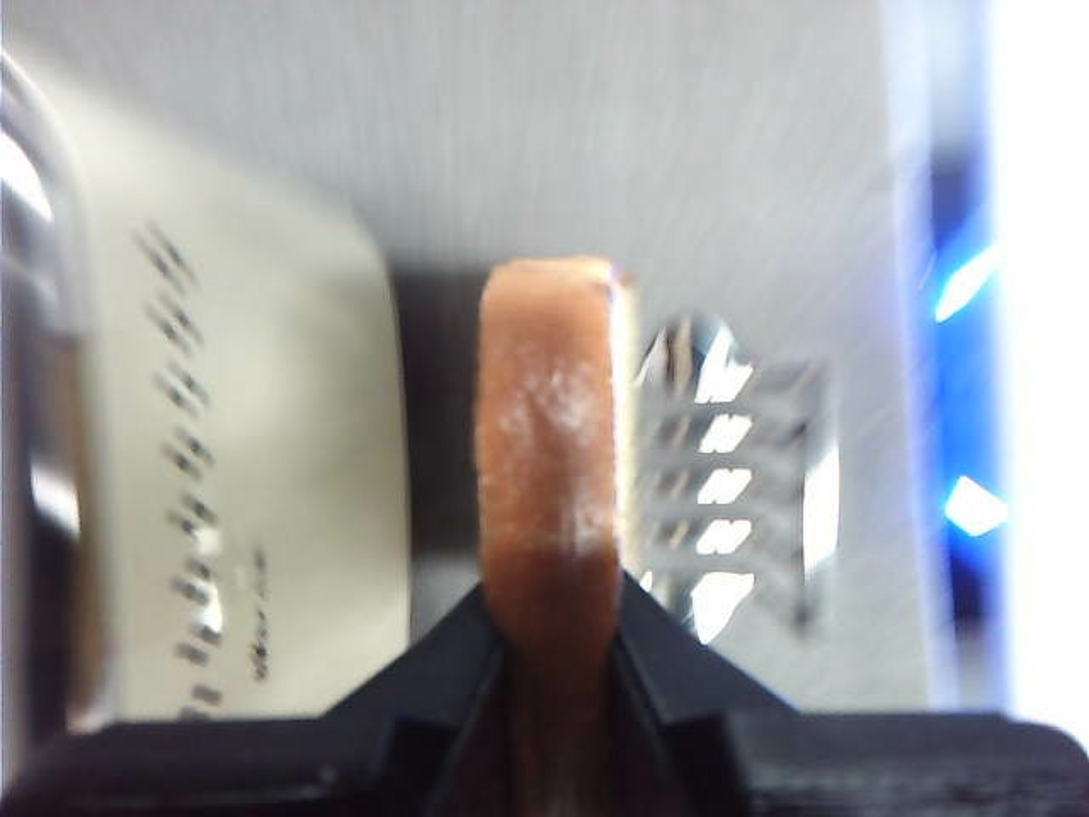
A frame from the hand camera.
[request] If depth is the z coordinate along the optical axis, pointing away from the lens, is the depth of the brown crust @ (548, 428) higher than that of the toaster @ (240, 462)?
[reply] No.
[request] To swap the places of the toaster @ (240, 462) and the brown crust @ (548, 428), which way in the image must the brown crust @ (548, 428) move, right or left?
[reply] Left.
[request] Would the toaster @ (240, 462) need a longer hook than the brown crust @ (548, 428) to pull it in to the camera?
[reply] Yes.
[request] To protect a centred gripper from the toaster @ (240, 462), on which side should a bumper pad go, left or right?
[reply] Left.
